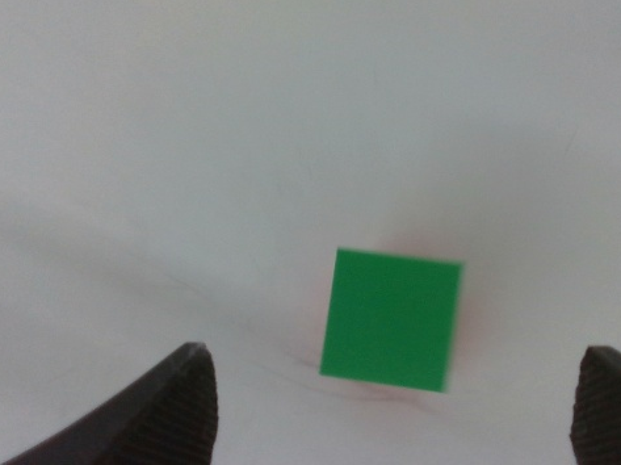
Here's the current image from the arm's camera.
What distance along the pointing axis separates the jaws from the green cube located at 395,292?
10.9 centimetres.
